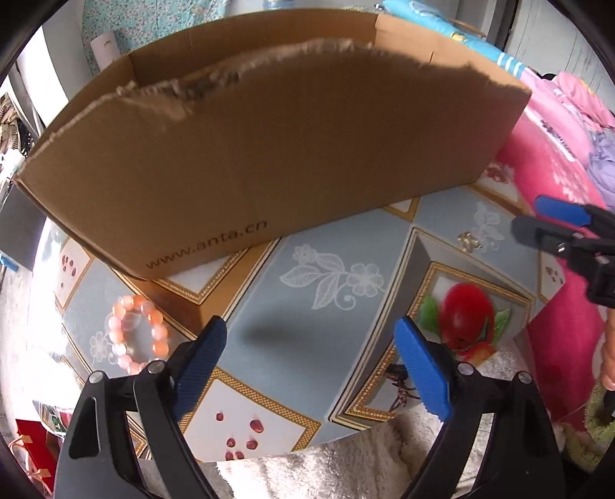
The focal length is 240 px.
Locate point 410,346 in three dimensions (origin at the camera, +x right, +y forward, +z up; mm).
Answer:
(46, 92, -39)

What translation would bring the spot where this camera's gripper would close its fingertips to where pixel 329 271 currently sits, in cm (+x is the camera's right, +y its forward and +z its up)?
(1.3, 0.9, 2.7)

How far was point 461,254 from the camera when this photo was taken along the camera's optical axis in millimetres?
146

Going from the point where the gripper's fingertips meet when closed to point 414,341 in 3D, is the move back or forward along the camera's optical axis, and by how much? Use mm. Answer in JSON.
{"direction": "back", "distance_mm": 41}

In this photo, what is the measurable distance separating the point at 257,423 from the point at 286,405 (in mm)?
20

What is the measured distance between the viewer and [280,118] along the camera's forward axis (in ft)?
0.233

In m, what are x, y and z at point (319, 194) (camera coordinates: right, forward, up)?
(0.006, 0.121, 0.034)

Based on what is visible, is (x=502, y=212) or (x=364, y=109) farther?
(x=502, y=212)

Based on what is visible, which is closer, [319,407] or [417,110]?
[417,110]

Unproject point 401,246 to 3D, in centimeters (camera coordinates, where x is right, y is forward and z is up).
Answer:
(6.2, 14.8, 0.8)

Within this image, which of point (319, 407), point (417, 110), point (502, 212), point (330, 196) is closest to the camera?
point (417, 110)

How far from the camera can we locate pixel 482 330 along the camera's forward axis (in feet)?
0.398

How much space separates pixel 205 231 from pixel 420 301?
0.129 m

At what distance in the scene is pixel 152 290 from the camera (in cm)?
13.2

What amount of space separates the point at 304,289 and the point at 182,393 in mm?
87

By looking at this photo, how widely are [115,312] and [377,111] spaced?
196 millimetres

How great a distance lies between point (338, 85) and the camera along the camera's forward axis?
0.065m

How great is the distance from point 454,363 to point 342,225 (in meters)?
0.109

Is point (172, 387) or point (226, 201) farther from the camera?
point (226, 201)

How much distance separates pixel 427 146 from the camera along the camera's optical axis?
0.368 ft

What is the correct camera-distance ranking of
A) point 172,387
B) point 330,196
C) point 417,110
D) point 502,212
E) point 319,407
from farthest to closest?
1. point 502,212
2. point 330,196
3. point 319,407
4. point 417,110
5. point 172,387

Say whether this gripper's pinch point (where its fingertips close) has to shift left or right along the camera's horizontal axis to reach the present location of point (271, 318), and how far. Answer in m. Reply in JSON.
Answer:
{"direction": "left", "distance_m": 0.020}

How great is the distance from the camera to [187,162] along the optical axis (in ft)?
0.236

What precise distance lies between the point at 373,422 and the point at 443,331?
6.8 cm

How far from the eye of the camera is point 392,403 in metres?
0.106

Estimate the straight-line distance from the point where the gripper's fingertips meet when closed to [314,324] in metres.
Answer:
0.006

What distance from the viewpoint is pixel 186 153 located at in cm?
6.8
